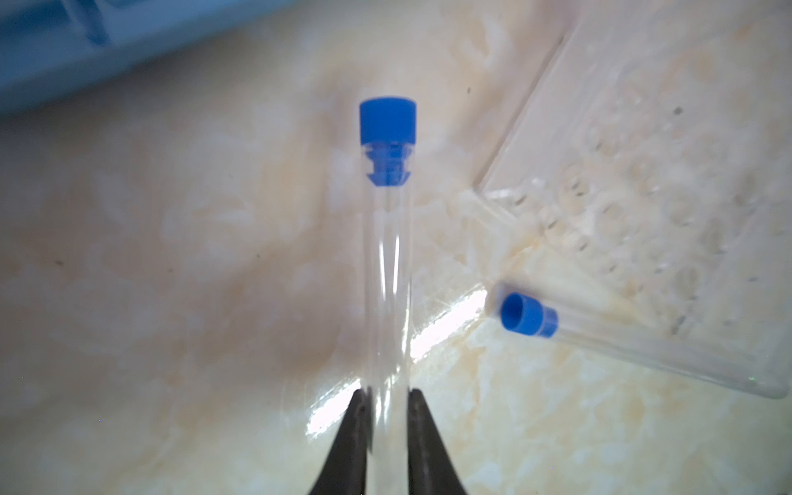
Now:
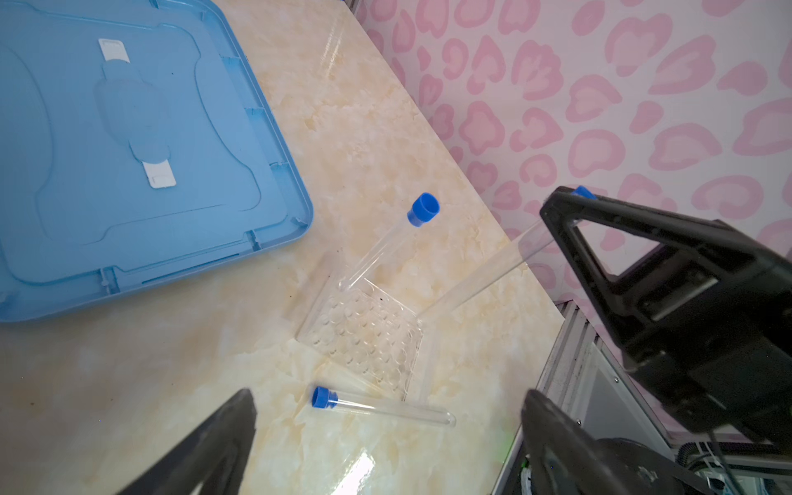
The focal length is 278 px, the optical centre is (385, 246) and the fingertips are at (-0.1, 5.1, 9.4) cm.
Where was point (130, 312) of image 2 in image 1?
[158, 108]
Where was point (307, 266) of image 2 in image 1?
[509, 11]
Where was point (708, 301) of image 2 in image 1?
out of view
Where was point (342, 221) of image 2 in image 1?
out of view
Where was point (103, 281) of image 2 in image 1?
[74, 26]
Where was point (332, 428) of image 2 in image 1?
[533, 362]
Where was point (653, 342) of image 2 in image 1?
out of view
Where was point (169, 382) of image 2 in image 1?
[252, 251]
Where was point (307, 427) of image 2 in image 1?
[489, 355]
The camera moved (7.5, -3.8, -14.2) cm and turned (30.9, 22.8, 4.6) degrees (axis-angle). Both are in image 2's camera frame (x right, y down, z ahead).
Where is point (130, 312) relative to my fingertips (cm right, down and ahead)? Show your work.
Same point in image 1: (158, 108)
Lens distortion: small
Corrected for the turn = (158, 108) rotated by (-30.9, -22.8, -4.6) degrees = (-82, 272)
Disparity in x = -82 - 130 = -212 px
Pixels from centre = -82 - 385 = -467 px
Depth = (focal length × move right - pixels from centre × move ahead) / disparity = (278 × 7.5 - (-467) × (-14.2)) / (-212) = (2085 - 6631.4) / (-212) = -4546.4 / (-212) = 21.4 cm
Right of the camera ≈ -19.6 cm
Down from the camera ≈ 4.8 cm
From the fingertips = (right, down, depth) - fingertips = (-19.6, 4.8, 21.4) - (-0.1, 5.1, 9.4) = (-19.5, -0.3, 12.0) cm
Would closing now pinch that exact spot? no
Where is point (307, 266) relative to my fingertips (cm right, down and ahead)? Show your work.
Same point in image 1: (509, 11)
Lens distortion: small, but non-square pixels can throw off triangulation
Depth ≈ 29.6 cm
Right of the camera ≈ -8.4 cm
Down from the camera ≈ 2.0 cm
From the fingertips = (right, down, depth) - fingertips = (-8.4, 2.0, 29.6) - (-0.1, 5.1, 9.4) = (-8.3, -3.1, 20.2) cm
Would closing now pinch that exact spot? no
